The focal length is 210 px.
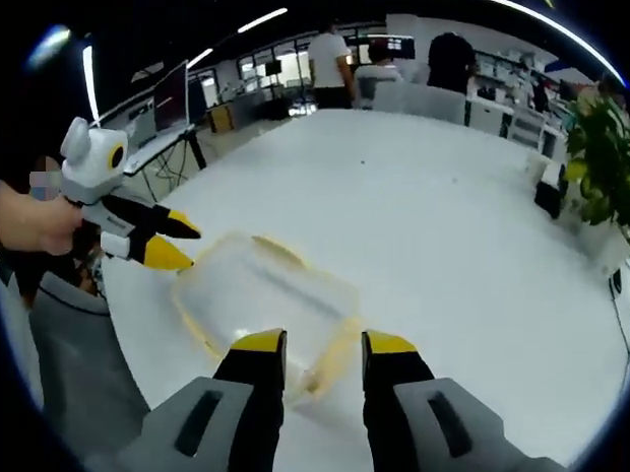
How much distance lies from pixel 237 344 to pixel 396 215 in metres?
0.292

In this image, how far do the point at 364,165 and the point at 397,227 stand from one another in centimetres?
21.0

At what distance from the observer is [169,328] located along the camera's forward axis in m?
0.225

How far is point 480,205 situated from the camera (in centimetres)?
30.3

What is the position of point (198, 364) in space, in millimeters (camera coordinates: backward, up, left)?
(-187, -147, 135)

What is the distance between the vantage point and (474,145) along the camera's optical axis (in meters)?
0.504

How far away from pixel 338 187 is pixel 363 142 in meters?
0.254

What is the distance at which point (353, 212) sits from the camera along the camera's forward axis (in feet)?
1.096

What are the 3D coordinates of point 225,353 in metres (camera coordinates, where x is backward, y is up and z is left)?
(-0.197, -0.130, 0.100)

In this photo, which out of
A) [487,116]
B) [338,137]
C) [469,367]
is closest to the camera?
[469,367]

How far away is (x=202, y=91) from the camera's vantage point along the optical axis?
378.3cm

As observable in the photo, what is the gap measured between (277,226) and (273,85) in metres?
5.082

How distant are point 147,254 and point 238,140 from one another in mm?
4033

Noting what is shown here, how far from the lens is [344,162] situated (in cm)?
46.9

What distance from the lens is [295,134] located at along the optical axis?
0.706 meters

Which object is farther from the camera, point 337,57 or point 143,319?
point 337,57

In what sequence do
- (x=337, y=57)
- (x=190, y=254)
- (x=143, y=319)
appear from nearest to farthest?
1. (x=143, y=319)
2. (x=190, y=254)
3. (x=337, y=57)

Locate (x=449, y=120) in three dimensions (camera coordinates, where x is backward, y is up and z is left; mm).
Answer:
(-732, 530, -607)

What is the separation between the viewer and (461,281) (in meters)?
0.213

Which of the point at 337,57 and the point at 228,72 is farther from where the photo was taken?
the point at 228,72

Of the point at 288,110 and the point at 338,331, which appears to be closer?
the point at 338,331

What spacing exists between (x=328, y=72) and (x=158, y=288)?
2.138 metres

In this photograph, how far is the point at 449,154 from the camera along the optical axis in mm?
459
